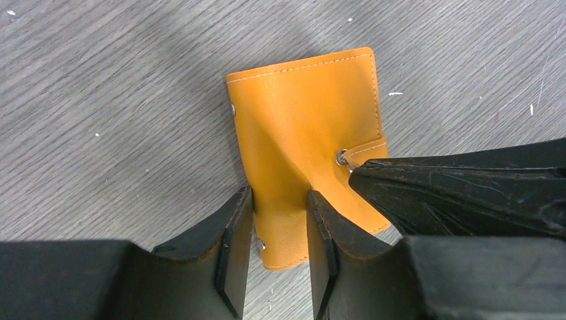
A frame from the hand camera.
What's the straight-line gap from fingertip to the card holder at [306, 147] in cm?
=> about 3.0cm
